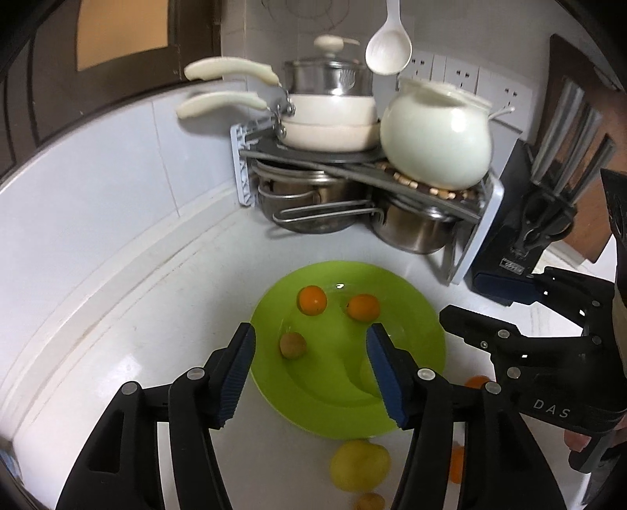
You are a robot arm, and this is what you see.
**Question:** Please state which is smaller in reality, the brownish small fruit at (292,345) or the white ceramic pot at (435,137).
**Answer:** brownish small fruit

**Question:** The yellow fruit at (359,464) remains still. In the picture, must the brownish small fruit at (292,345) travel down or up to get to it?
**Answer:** down

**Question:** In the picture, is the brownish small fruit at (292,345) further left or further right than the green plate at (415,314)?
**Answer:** left

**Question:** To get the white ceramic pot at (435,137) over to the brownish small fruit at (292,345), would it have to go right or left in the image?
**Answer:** left

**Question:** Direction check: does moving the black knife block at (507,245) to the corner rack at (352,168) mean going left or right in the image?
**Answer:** left

